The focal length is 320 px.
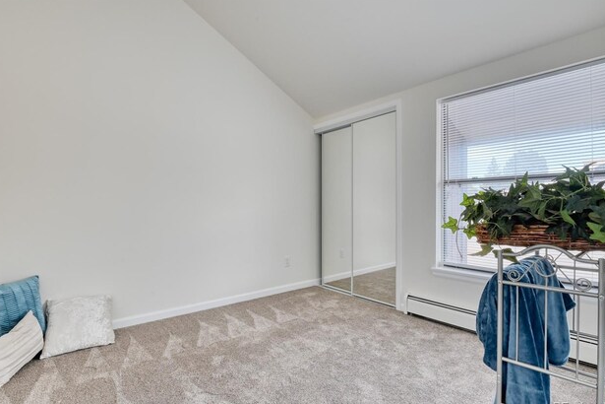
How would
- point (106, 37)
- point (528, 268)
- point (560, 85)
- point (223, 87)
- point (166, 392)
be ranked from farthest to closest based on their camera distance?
point (223, 87)
point (106, 37)
point (560, 85)
point (166, 392)
point (528, 268)

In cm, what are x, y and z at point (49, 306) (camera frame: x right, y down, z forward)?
(-198, 82, 250)

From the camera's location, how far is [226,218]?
137 inches

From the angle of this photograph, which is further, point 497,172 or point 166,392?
point 497,172

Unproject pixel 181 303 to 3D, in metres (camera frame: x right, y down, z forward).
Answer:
(-1.20, 1.01, 3.17)

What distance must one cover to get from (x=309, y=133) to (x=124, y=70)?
86.1 inches

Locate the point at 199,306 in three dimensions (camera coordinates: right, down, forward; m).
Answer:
(-1.06, 1.07, 3.26)

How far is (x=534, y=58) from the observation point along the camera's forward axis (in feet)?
7.83

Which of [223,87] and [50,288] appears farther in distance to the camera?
[223,87]

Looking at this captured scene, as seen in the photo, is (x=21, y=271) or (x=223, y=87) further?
(x=223, y=87)

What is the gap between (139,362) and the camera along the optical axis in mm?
2227

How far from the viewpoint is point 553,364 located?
1.19 meters

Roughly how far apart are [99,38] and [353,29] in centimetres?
220

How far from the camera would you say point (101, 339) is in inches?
97.7

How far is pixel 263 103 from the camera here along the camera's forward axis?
3796 millimetres

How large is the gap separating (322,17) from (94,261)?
9.44 ft

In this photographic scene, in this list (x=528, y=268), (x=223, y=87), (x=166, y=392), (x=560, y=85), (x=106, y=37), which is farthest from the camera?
(x=223, y=87)

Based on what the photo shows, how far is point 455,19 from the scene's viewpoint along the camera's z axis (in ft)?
7.71

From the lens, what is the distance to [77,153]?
105 inches

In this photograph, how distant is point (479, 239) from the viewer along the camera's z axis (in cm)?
122

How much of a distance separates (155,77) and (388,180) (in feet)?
8.35

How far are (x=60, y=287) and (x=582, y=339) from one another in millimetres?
3874

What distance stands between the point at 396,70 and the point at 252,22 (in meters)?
1.48
